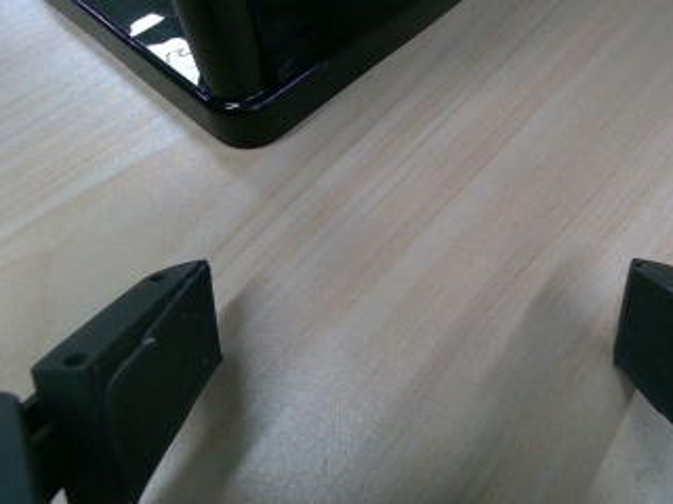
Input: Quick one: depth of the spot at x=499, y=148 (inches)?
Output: 4.9 inches, roughly.
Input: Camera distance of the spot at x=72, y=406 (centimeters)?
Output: It's roughly 5.9 centimeters from the lens.
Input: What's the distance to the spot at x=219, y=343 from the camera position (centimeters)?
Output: Looks like 10.3 centimeters.
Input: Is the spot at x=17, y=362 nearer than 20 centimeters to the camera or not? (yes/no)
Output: yes
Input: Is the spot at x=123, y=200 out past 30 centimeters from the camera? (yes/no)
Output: no
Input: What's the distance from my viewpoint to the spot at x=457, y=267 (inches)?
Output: Its depth is about 4.3 inches.
